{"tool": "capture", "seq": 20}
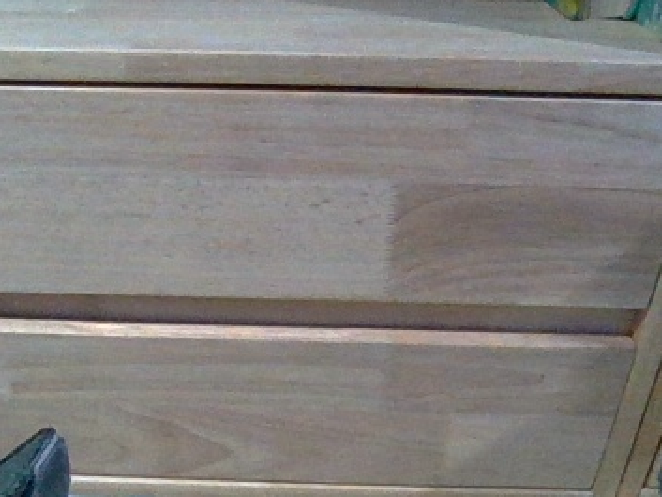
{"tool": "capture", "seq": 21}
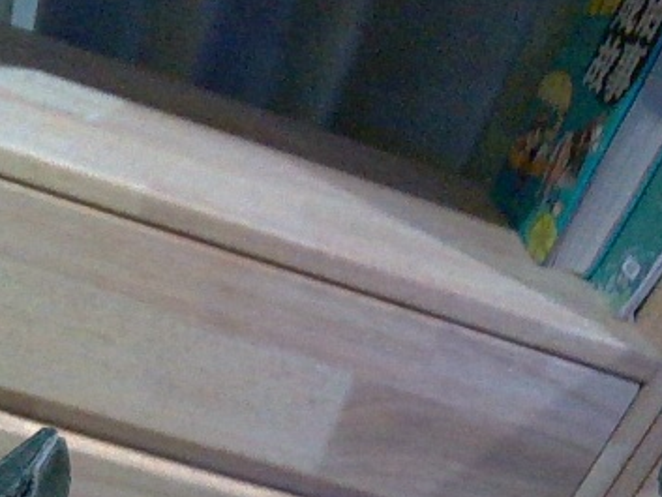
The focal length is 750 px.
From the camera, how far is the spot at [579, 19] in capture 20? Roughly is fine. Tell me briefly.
It's 49 cm away.
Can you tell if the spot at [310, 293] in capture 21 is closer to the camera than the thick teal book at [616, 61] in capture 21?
Yes.
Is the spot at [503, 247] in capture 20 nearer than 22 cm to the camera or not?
No.
